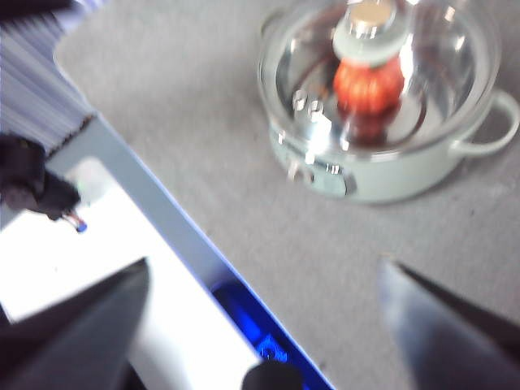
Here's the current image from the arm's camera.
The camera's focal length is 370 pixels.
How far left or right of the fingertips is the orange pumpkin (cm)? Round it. Right 12 centimetres.
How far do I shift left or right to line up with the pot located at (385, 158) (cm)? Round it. Right 11 centimetres.
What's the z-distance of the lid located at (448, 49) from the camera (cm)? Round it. 41 centimetres.
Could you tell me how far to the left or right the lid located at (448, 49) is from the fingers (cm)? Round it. Right 20 centimetres.
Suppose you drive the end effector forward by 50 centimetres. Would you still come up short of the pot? No.
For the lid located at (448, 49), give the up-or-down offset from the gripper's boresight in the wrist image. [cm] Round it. Up 7 centimetres.
